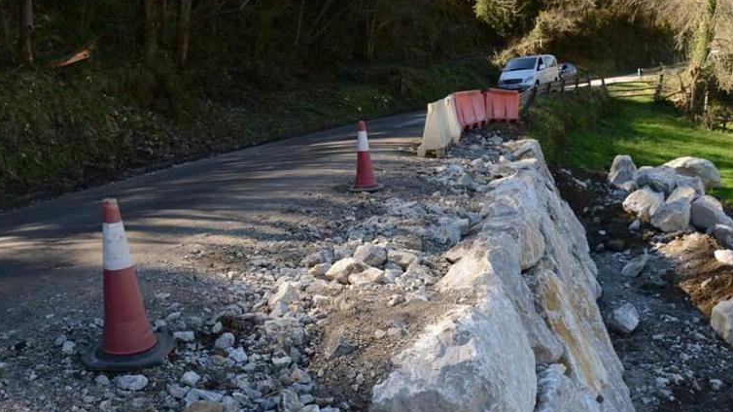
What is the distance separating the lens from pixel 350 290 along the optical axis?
507cm

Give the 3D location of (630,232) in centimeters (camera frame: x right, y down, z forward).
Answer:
(507, 51, 1355)

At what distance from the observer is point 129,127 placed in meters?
14.2

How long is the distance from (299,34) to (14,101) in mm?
15800

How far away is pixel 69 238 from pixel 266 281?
2792 millimetres

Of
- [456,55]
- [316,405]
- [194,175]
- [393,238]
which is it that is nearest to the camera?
[316,405]

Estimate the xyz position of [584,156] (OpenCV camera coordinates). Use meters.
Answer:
(5.98, -1.35, 19.36)

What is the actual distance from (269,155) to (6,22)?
5.44 metres

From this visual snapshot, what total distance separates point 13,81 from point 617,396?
10.9m

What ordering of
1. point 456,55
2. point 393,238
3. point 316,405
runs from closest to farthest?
1. point 316,405
2. point 393,238
3. point 456,55

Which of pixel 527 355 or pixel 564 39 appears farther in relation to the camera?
pixel 564 39

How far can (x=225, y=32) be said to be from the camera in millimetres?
23015

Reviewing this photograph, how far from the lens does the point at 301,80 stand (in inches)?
977

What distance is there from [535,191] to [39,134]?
8.23 meters

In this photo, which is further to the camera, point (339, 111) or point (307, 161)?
point (339, 111)

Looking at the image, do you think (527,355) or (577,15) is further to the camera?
(577,15)

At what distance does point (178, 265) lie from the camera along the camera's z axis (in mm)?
5757

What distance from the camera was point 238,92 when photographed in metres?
20.5

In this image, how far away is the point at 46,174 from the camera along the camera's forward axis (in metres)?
11.3

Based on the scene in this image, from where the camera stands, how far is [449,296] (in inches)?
185

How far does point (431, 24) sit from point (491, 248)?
30.8m

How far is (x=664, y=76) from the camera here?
30.4 meters

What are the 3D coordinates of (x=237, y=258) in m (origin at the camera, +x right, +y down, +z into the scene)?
(-1.09, 0.45, 5.99)
